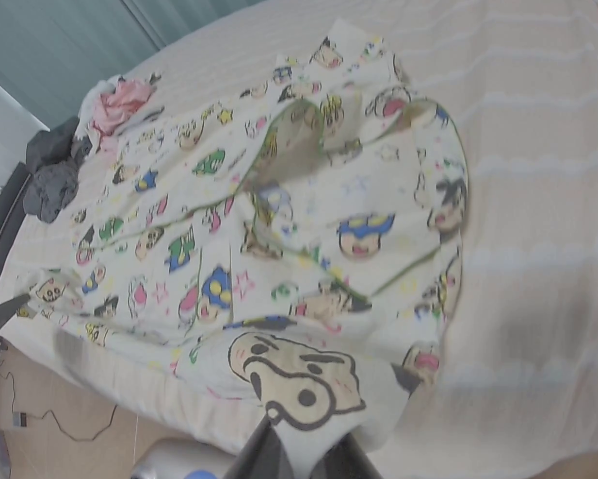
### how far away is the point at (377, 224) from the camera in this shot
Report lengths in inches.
~7.2 inches

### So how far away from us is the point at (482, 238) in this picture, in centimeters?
~15.6 centimeters

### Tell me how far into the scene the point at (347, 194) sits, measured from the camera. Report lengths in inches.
~8.9 inches

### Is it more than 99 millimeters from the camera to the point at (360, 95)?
Yes

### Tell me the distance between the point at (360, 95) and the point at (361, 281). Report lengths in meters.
~0.197 meters

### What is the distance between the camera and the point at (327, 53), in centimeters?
~30.3 centimeters

